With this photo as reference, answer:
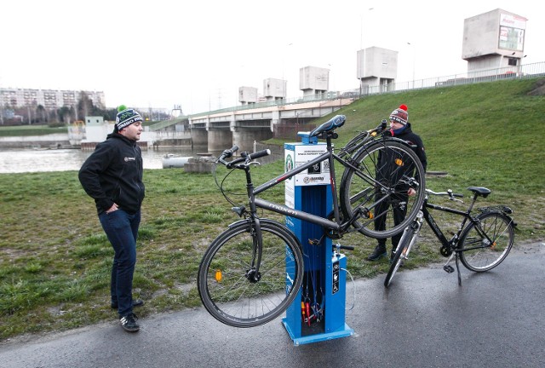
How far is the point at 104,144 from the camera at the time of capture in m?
3.51

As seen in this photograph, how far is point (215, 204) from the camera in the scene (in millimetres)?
8656

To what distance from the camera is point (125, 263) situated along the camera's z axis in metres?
3.55

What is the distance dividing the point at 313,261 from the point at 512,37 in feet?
180

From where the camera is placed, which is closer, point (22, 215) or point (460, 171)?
point (22, 215)

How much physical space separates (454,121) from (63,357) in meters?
25.6

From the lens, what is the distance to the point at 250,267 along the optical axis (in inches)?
125

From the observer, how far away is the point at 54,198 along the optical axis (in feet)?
32.8

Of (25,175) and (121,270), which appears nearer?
(121,270)

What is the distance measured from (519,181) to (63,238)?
1220 cm

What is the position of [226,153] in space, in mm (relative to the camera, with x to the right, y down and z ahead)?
(-374, -248, 2920)

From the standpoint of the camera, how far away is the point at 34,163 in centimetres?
3981

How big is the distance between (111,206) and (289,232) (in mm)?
1739

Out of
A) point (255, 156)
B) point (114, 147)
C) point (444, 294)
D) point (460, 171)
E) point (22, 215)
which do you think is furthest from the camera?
point (460, 171)

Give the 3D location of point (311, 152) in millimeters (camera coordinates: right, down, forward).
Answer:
(348, -279, 3191)

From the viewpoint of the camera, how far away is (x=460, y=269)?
16.4 ft

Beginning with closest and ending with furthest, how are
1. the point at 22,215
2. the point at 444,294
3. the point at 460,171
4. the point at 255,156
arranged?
the point at 255,156
the point at 444,294
the point at 22,215
the point at 460,171

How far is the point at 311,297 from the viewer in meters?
3.50

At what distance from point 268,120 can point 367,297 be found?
5645 cm

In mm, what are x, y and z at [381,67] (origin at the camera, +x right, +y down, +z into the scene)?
(17685, -18786, 57438)

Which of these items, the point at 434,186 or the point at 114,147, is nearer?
the point at 114,147

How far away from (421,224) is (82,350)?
12.7ft

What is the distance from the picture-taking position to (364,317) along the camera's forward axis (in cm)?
374
